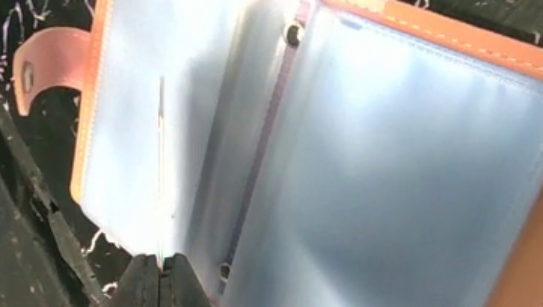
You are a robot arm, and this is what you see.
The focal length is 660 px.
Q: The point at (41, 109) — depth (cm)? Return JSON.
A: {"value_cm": 25}
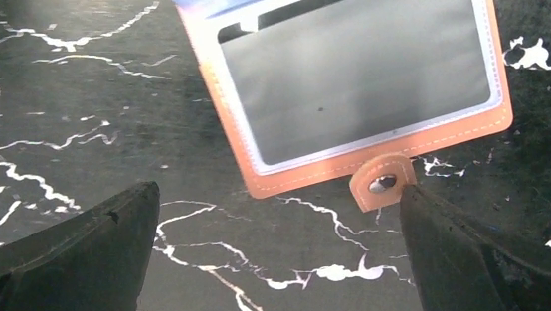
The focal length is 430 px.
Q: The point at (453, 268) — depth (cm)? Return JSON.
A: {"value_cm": 10}
